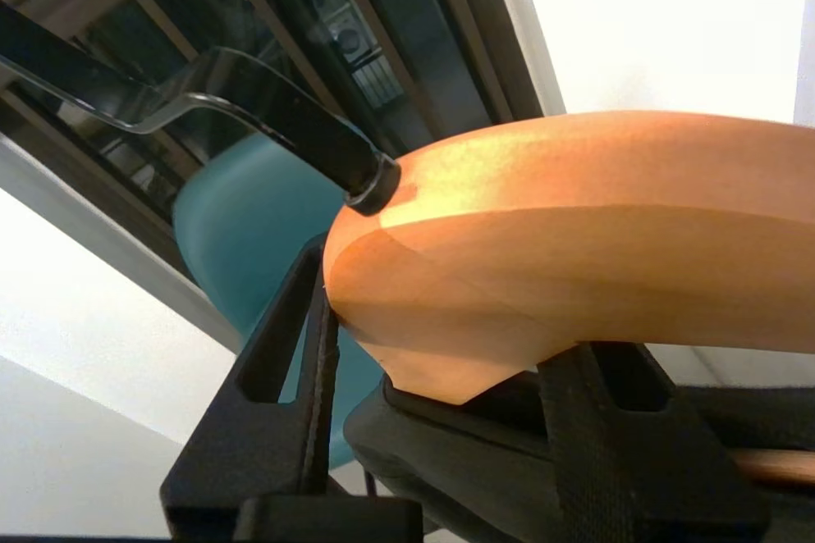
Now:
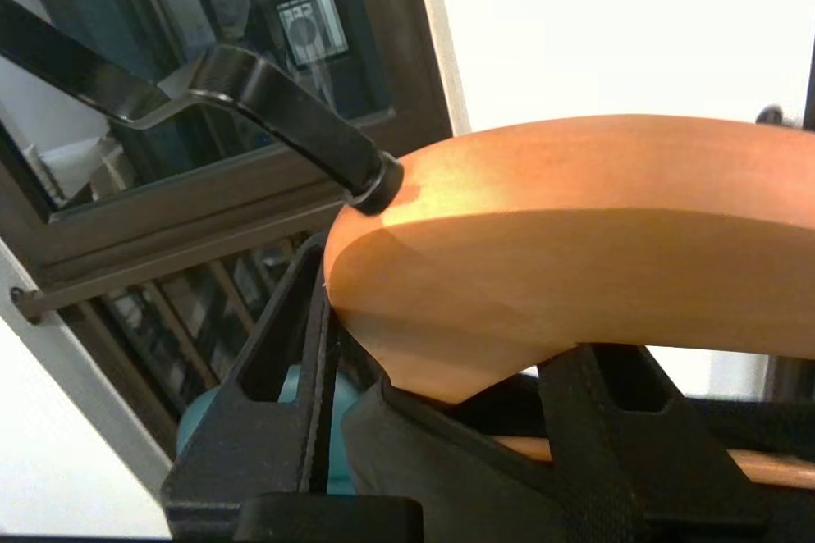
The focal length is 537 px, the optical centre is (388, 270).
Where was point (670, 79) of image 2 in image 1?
out of view
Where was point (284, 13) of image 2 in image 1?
out of view
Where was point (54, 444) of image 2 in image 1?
[49, 275]
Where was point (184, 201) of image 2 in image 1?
out of view
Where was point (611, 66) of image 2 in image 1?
out of view
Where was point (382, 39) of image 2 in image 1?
out of view
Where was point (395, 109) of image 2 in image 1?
out of view
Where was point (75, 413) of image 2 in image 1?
[54, 233]
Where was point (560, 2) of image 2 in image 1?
out of view
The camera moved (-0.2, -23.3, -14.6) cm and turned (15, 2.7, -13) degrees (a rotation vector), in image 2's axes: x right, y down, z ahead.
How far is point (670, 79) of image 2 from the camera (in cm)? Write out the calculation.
In image 1: out of view, so can't triangulate
Depth by eye ≈ 70.4 cm
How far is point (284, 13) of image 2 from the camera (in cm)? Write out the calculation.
In image 1: out of view, so can't triangulate
Depth by eye ≈ 81.9 cm
